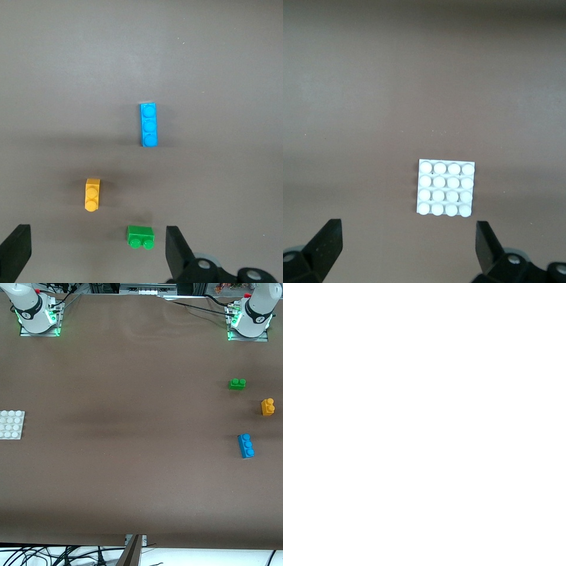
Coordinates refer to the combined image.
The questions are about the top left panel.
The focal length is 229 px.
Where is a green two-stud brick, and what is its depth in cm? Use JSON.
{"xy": [140, 237], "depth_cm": 55.0}
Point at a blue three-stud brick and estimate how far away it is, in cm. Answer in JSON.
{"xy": [148, 125], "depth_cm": 48.0}
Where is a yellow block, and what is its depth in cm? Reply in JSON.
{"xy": [92, 194], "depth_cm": 51.1}
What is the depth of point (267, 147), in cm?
55.1
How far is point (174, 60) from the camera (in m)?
0.506
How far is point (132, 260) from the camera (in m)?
0.609
